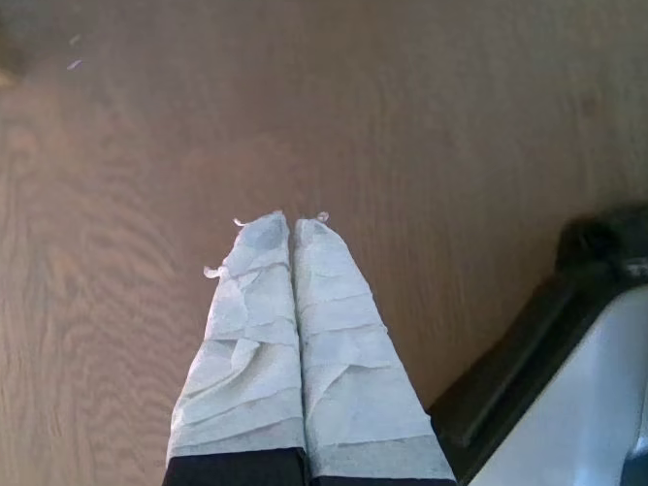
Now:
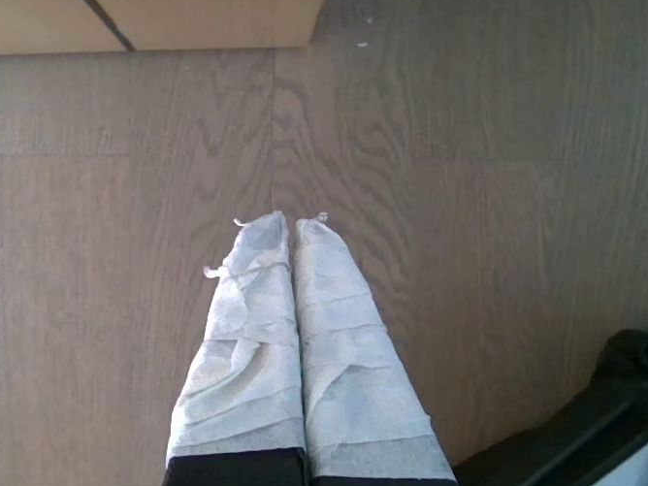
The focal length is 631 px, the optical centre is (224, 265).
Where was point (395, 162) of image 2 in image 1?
[136, 166]
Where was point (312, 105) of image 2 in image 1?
[44, 133]
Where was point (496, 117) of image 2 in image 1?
[218, 100]
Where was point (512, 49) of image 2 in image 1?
[214, 33]
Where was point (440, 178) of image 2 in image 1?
[183, 171]
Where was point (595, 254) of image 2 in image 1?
[346, 204]
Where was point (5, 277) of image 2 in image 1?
out of view
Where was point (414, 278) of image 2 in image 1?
[186, 270]
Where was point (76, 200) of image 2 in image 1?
out of view
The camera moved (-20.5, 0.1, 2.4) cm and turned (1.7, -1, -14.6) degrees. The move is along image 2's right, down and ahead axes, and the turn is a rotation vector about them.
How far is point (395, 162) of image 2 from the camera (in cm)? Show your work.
In image 1: (136, 166)
Lens distortion: small
With the camera's turn undone = (136, 166) rotated by (-1.7, 1, 14.6) degrees = (173, 168)
Disparity in x = 173 − 395 = -222 px
Pixels from centre = 173 − 224 = -51 px
Depth = (focal length × move right − pixels from centre × move ahead) / disparity = (631 × (-20.5) − (-51) × 2.4) / (-222) = (-12935.5 − (-122.4)) / (-222) = -12813.1 / (-222) = 57.7 cm
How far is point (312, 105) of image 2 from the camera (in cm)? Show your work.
In image 1: (44, 133)
Lens distortion: small
With the camera's turn undone = (44, 133) rotated by (-1.7, 1, 14.6) degrees = (93, 114)
Disparity in x = 93 − 312 = -219 px
Pixels from centre = 93 − 224 = -131 px
Depth = (focal length × move right − pixels from centre × move ahead) / disparity = (631 × (-20.5) − (-131) × 2.4) / (-219) = (-12935.5 − (-314.4)) / (-219) = -12621.1 / (-219) = 57.6 cm
